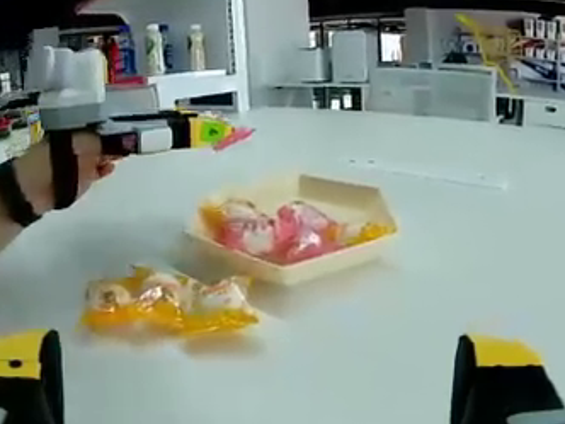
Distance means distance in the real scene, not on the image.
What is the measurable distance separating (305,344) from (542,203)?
0.397 metres

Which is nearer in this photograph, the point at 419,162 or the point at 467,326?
the point at 467,326

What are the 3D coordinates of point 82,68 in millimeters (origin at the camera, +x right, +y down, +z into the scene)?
(-168, -117, 250)

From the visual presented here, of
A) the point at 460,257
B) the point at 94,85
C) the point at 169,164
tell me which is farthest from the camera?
the point at 169,164

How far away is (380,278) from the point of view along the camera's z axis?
0.301 meters

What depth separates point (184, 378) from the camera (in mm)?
204

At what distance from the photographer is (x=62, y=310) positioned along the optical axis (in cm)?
25.6

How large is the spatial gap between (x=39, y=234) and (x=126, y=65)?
1.016 m

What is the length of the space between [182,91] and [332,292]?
0.938 meters

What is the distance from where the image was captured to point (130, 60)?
1.174 m

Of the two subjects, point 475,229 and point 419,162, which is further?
point 419,162

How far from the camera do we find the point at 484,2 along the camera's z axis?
205.45 inches

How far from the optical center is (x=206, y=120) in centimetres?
32.8

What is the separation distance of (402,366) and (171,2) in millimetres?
1435

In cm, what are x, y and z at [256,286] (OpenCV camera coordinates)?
(-2.2, 6.4, 30.1)

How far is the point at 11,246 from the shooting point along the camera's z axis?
0.354 metres

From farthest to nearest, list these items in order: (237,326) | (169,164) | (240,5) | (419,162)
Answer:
(240,5), (169,164), (419,162), (237,326)

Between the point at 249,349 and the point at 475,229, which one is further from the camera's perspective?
the point at 475,229

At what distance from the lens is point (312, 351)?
228 mm

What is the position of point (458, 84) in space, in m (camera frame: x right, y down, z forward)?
(0.591, -0.401, 1.030)

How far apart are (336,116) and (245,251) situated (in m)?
0.906

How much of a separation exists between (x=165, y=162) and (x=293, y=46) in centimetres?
293.1

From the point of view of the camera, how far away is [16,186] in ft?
0.866
